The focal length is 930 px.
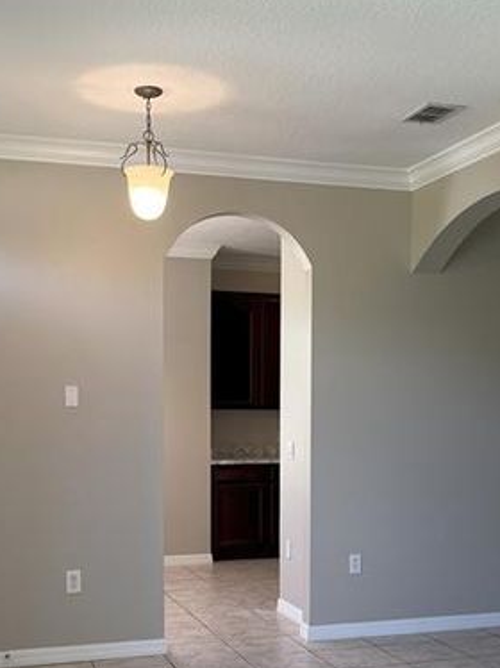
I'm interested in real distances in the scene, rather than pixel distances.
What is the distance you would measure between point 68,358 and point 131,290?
50 cm

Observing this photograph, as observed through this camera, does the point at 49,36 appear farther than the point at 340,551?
No

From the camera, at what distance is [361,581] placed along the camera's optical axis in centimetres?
542

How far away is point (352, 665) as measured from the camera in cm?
478

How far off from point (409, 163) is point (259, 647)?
2896 mm

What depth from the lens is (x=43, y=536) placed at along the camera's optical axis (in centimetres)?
492

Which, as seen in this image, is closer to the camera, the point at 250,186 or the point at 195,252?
the point at 250,186

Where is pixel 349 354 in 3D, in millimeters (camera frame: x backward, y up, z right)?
(-5519, -125, 587)

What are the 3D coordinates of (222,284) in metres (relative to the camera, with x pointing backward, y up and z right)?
(-9.06, 0.46, -0.26)

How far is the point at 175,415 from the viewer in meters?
8.10

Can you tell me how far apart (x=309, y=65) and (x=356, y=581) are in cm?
300

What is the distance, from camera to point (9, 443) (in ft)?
16.1

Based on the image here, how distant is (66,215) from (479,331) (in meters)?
2.57

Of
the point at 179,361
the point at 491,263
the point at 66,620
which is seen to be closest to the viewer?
the point at 66,620

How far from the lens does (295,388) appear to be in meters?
5.72

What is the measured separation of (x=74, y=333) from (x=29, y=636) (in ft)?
5.36

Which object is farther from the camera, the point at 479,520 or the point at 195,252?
the point at 195,252

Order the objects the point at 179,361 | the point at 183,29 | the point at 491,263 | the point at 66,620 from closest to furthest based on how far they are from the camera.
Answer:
the point at 183,29 < the point at 66,620 < the point at 491,263 < the point at 179,361

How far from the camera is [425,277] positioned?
570cm

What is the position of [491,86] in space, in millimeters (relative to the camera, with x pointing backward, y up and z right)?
(-4118, 1060, 1046)

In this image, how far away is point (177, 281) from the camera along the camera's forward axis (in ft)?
27.0

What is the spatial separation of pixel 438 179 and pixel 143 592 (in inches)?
113

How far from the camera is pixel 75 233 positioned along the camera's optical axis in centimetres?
510
